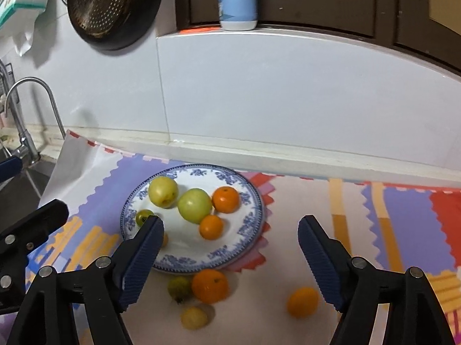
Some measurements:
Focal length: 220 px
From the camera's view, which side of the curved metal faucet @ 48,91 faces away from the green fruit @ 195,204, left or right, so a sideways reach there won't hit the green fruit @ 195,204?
left
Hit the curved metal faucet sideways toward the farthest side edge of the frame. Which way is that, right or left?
right
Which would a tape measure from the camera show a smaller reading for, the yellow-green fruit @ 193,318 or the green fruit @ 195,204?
the yellow-green fruit
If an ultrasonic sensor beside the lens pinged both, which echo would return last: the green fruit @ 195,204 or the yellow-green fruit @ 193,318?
the green fruit
